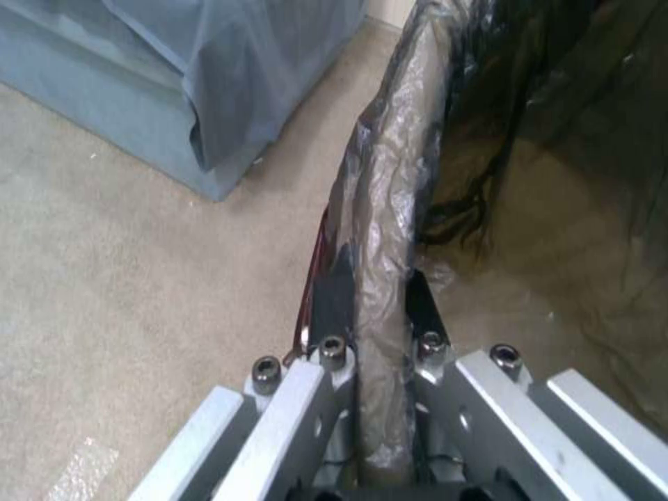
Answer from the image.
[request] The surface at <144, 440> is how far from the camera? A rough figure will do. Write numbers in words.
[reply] Four hundred thirty-one millimetres
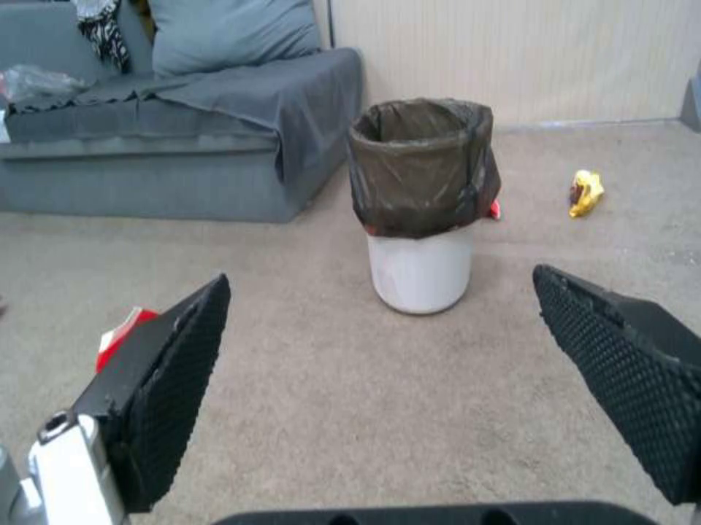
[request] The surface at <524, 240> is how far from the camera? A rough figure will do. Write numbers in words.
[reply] Eight hundred eighteen millimetres
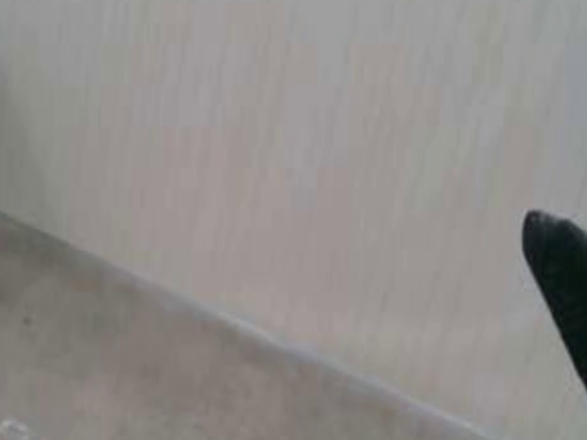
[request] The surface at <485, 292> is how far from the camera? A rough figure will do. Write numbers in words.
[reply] Nine hundred ninety-seven millimetres
